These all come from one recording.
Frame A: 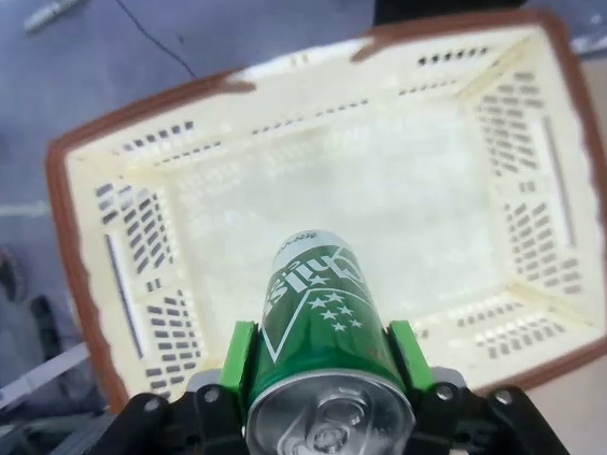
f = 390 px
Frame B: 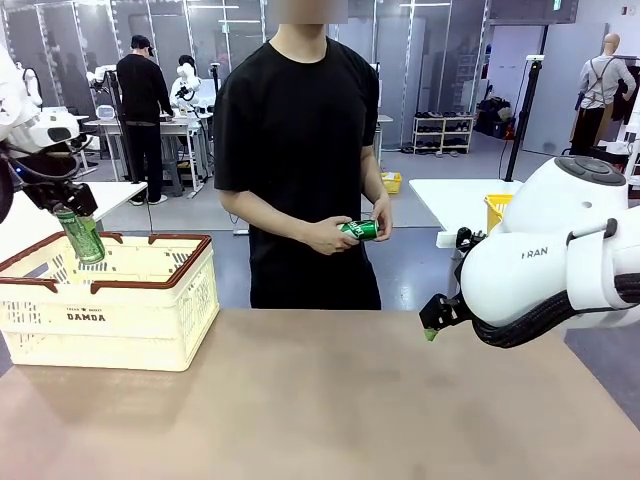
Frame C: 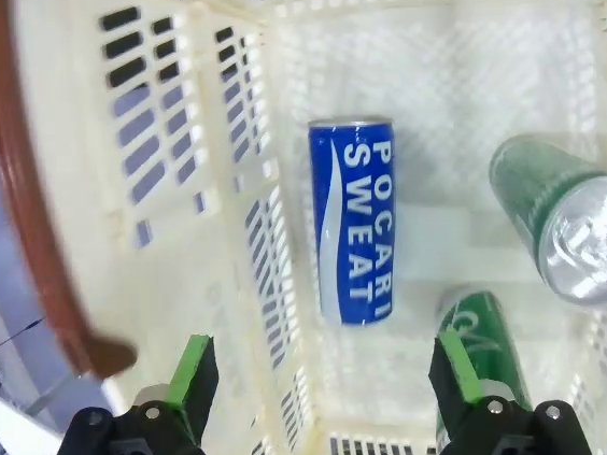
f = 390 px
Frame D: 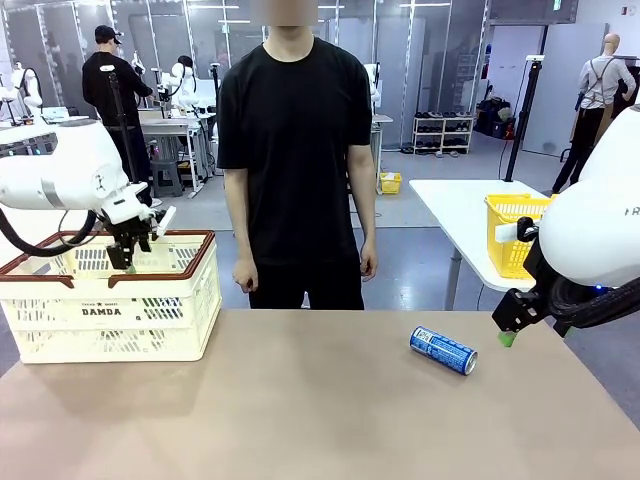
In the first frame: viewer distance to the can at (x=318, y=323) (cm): 12
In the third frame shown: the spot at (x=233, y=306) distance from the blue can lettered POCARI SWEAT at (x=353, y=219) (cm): 8
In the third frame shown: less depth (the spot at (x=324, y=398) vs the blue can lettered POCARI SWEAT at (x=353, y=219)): blue can lettered POCARI SWEAT at (x=353, y=219)
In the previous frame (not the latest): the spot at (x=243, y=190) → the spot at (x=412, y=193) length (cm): 11
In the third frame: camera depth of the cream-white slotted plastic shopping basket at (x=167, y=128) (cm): 16
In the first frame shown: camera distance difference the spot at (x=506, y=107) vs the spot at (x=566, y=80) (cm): 11
